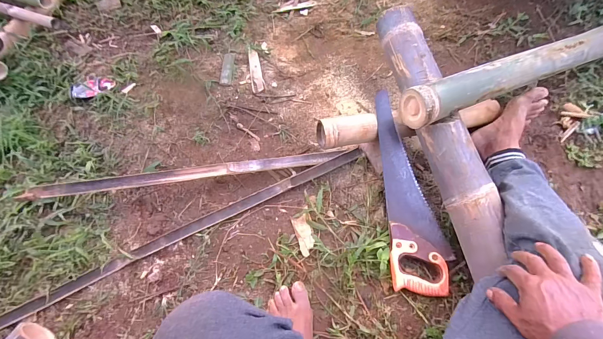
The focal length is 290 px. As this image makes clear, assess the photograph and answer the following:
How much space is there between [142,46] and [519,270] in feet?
4.10

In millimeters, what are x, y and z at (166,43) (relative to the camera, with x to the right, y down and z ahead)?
(-486, -452, 1059)

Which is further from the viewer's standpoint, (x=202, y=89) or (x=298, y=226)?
(x=202, y=89)

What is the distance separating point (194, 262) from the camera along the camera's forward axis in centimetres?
69.3

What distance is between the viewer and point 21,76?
100.0 centimetres

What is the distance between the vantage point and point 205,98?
93.6cm

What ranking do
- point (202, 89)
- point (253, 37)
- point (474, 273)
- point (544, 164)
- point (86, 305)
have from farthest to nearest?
point (253, 37)
point (202, 89)
point (544, 164)
point (86, 305)
point (474, 273)

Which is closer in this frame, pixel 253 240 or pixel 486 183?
pixel 486 183

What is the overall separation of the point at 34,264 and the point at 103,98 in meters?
0.51

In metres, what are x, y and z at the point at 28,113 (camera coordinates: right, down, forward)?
(-0.874, -0.181, 0.944)

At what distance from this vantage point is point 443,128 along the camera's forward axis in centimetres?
61.8

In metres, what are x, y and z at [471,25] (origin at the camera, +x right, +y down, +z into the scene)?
(0.601, -0.510, 1.042)

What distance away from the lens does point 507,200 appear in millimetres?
564

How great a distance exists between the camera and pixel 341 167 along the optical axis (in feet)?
2.57

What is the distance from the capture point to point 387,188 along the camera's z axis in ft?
2.25

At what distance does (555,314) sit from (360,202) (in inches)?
16.57

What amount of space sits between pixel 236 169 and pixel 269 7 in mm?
755

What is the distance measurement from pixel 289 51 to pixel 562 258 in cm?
91.6

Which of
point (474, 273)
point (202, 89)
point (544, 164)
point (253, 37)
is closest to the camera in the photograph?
point (474, 273)

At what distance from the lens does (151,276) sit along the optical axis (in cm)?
68.4

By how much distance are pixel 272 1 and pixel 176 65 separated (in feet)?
1.58

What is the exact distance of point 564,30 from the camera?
99.4 centimetres

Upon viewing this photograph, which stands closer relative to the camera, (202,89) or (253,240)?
(253,240)
